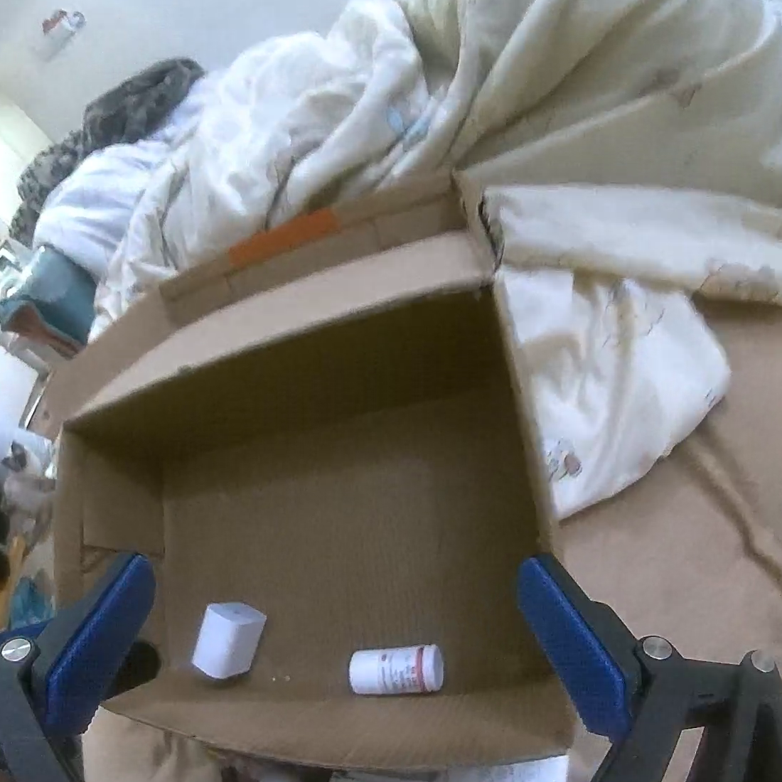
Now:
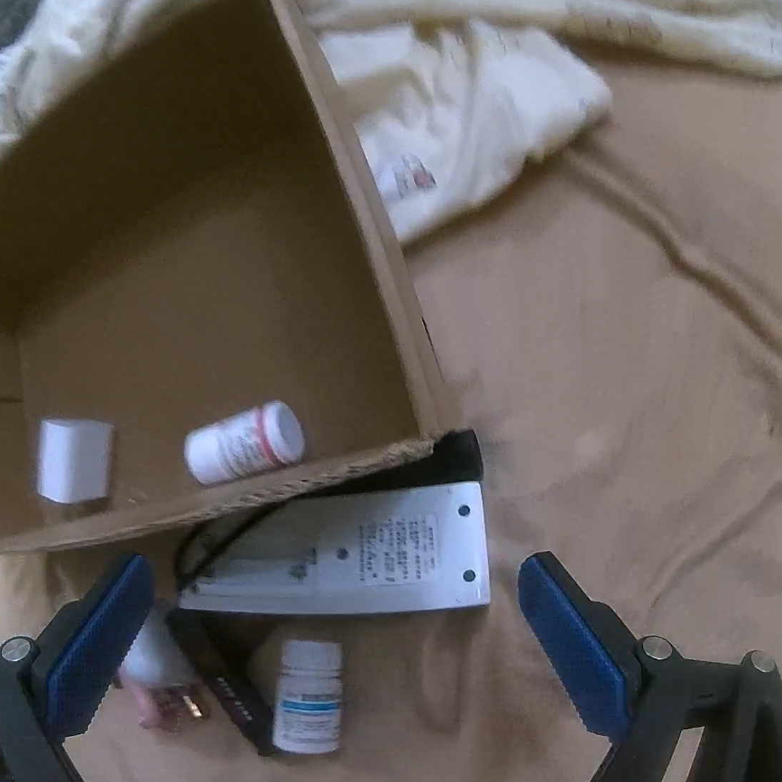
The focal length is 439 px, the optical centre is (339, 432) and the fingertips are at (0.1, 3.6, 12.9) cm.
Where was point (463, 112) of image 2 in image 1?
[611, 395]
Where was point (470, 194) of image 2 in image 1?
[609, 487]
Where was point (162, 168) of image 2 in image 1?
[347, 397]
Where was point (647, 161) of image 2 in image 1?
[748, 445]
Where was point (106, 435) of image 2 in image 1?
[259, 624]
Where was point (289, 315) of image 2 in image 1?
[448, 570]
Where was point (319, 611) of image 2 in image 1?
out of view
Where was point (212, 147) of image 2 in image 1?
[398, 390]
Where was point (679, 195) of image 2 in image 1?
[765, 481]
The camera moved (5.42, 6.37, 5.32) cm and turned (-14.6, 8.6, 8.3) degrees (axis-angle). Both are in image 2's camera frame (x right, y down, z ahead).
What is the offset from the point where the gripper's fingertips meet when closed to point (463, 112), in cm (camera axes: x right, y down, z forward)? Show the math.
Match in image 1: (611, 395)
Lens distortion: too large to triangulate
Depth ≈ 17.4 cm
Right of the camera ≈ 6.3 cm
Down from the camera ≈ -16.4 cm
From the fingertips = (right, down, depth) - fingertips = (6.3, -16.4, 17.4) - (0.1, 3.6, 12.9) = (6.2, -20.0, 4.5) cm
Between the fingers? no
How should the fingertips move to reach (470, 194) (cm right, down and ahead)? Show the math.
Match in image 1: (609, 487)
Lens distortion: too large to triangulate
Depth ≈ 17.2 cm
Right of the camera ≈ 6.0 cm
Down from the camera ≈ -10.8 cm
From the fingertips = (right, down, depth) - fingertips = (6.0, -10.8, 17.2) - (0.1, 3.6, 12.9) = (5.9, -14.4, 4.3) cm
Between the fingers? no
